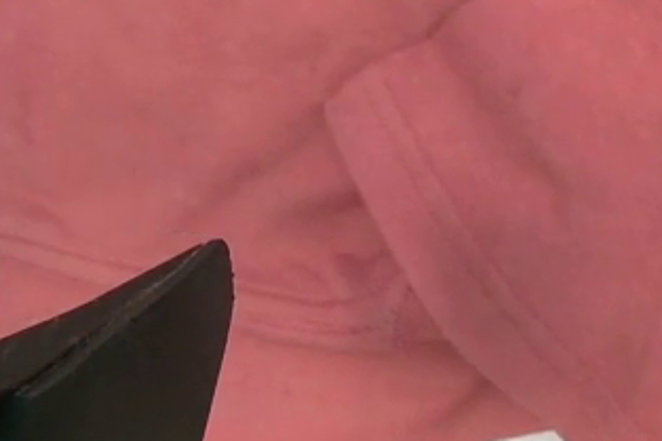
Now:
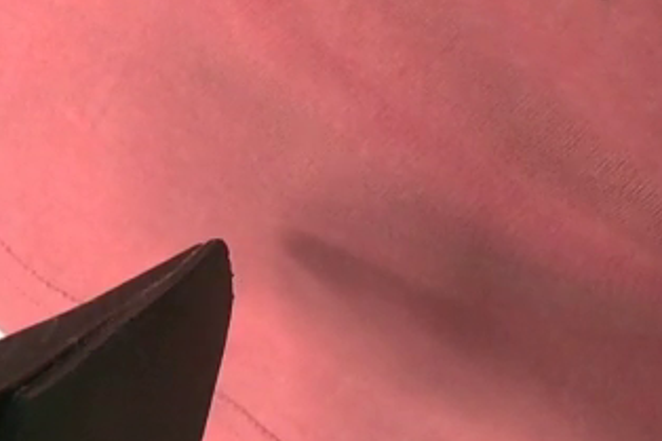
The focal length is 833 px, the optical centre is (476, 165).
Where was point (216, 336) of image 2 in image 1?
on the gripper
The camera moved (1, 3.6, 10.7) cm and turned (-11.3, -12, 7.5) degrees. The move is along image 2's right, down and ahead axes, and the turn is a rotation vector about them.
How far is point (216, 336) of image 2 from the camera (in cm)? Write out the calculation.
Same point in image 1: it moves with the camera, so can't triangulate
Estimated depth ≈ 14.0 cm
